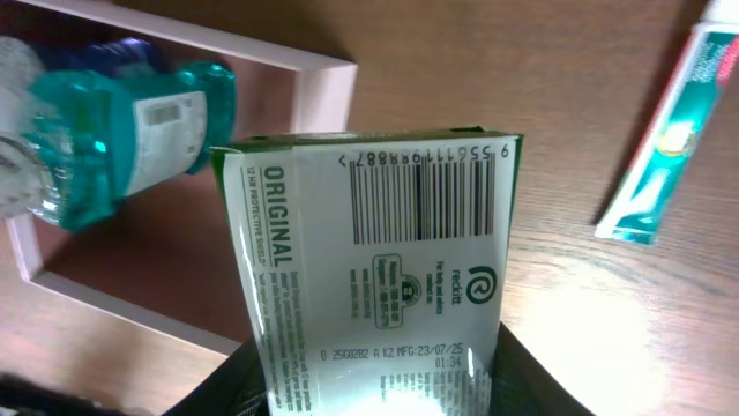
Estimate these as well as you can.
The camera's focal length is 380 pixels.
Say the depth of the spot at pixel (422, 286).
Somewhere near 2.6 inches.
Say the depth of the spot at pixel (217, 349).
Somewhere near 9.7 inches.
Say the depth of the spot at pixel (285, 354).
Somewhere near 2.8 inches.
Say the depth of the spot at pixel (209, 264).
Somewhere near 13.1 inches.
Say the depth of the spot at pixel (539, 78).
Somewhere near 8.9 inches.
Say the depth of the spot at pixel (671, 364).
Somewhere near 10.9 inches.
